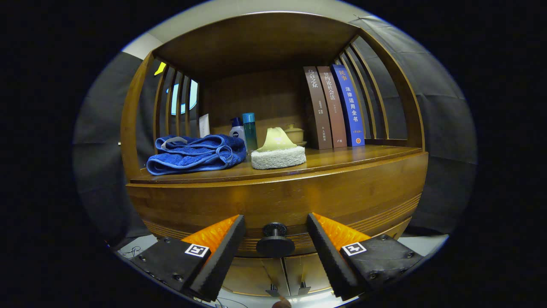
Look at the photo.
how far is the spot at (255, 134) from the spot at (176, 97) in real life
It's about 29.2 centimeters.

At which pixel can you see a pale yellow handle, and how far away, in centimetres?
(276, 139), 18.1 centimeters

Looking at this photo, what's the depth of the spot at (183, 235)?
Estimated at 13.8 centimeters.

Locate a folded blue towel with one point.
(194, 154)

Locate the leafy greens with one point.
This photo doesn't show any leafy greens.

